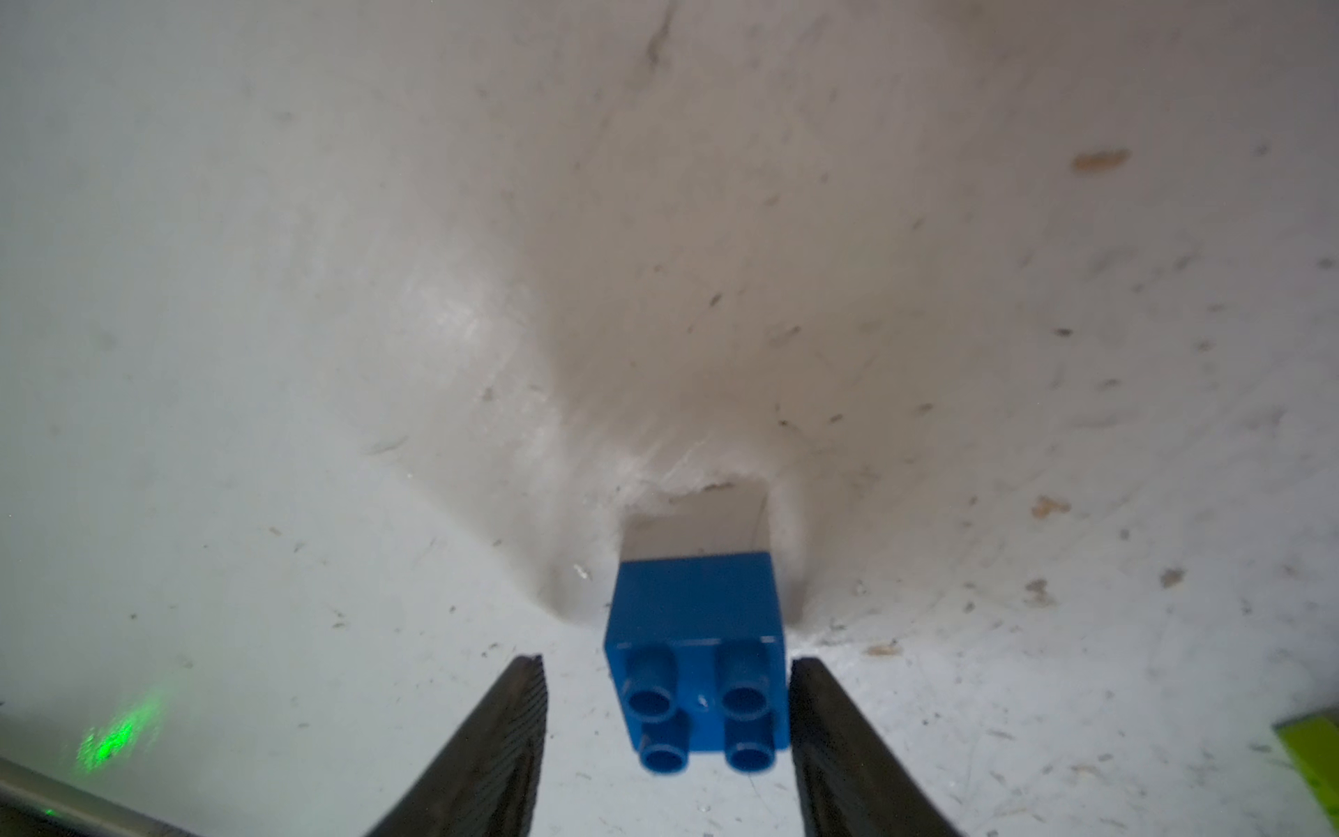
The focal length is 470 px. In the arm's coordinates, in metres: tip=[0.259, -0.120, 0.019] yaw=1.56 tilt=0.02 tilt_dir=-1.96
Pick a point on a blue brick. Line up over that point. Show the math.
Blue brick: at (694, 643)
Where the gripper would land: (667, 682)
Gap right in the image ≈ 0.005 m
Gap up in the image ≈ 0.020 m
Image right, in the arm's axes = (cos(yaw), sin(yaw)) = (cos(1.56), sin(1.56)) = (0.011, 1.000)
Image up, in the arm's axes = (-sin(yaw), cos(yaw)) = (-1.000, 0.011)
Move = gap right × image right + gap up × image up = 0.005 × (0.011, 1.000) + 0.020 × (-1.000, 0.011) = (-0.020, 0.005) m
New position = tip + move = (0.259, -0.120) + (-0.020, 0.005) = (0.239, -0.115) m
Distance to move = √((-0.020)² + 0.005²) = 0.021 m
Already lined up (within 0.02 m)? 0.021 ≥ 0.02, so no
